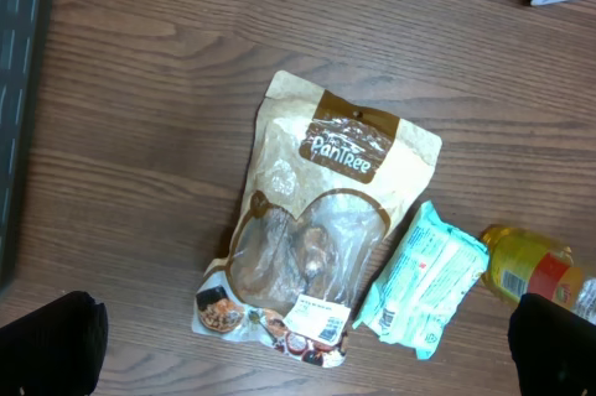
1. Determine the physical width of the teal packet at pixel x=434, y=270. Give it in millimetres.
It's about 71 millimetres across.
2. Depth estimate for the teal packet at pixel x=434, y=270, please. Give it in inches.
13.3 inches, roughly.
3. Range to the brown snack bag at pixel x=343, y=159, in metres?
About 0.337 metres.
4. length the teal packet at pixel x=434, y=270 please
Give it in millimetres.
Roughly 116 millimetres at its longest.
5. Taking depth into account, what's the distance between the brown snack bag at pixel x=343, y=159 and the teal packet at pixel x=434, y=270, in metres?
Approximately 0.121 metres.
